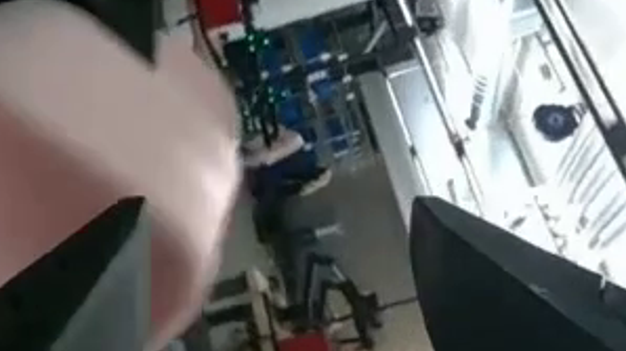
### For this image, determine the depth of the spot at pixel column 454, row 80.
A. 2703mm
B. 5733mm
B

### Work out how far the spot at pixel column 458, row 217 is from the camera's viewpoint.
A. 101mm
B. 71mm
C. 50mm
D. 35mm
A

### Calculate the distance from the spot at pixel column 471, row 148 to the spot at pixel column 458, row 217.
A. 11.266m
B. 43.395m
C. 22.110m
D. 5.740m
D

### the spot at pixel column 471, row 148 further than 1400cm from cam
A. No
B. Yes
A

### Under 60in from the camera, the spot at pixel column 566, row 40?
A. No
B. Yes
A

